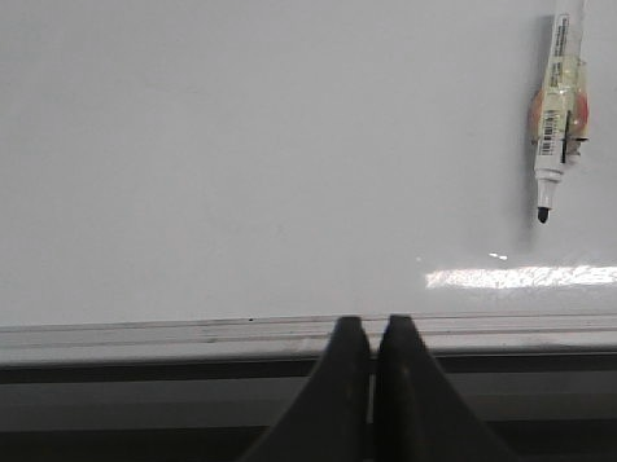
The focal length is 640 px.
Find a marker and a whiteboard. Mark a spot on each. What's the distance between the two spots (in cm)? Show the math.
Marker: at (561, 97), depth ≈ 32.7 cm
Whiteboard: at (241, 109), depth ≈ 35.2 cm
Difference across the image ≈ 16.9 cm
Depth difference = 35.2 - 32.7 = 2.5 cm
Total distance = √(difference across the image² + depth difference²) = √(16.9² + 2.5²) = 17.1 cm
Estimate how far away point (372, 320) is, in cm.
32.3
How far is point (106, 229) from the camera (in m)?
0.338
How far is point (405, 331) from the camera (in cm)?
10.6
